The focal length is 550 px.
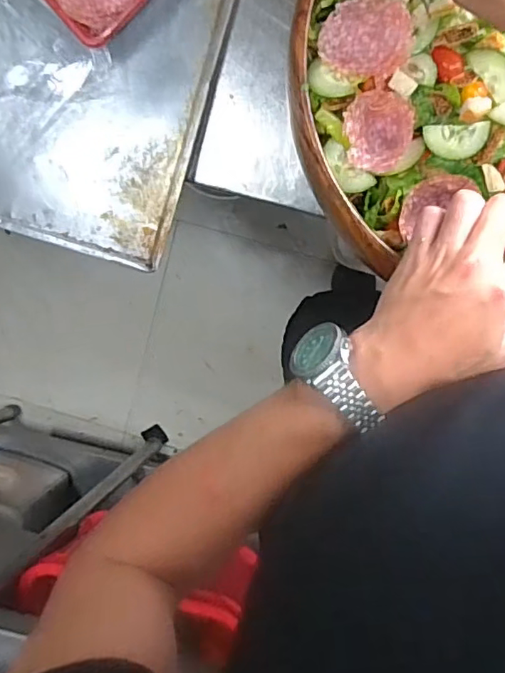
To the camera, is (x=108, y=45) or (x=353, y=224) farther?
(x=108, y=45)

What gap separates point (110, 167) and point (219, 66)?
15.0 cm

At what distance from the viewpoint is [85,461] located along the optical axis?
1500 millimetres

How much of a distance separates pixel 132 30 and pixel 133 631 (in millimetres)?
506

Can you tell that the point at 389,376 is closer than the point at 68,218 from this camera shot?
Yes

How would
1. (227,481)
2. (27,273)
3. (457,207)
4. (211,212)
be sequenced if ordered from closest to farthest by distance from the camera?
(457,207)
(227,481)
(211,212)
(27,273)

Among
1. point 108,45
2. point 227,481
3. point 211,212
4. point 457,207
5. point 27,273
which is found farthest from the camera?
point 27,273

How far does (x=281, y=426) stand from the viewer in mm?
360

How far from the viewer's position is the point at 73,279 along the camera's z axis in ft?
5.292

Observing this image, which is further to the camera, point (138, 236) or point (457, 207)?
point (138, 236)

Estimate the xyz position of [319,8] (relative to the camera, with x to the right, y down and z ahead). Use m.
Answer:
(0.050, -0.246, 0.380)

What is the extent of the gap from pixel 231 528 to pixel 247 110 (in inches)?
15.14

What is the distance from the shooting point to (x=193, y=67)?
1.709 feet

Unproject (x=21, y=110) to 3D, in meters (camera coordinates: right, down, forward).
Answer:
(-0.235, -0.235, 0.567)

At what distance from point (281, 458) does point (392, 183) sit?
0.702 feet

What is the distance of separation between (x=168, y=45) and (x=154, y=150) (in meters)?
0.103

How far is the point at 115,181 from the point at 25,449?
121.2cm

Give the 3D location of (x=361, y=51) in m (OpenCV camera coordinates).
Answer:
(0.081, -0.213, 0.378)

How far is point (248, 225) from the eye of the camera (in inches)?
57.24

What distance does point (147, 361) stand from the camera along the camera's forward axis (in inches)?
62.61

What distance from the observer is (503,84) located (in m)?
0.349

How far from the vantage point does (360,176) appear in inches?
15.71

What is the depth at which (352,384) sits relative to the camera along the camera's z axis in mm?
339
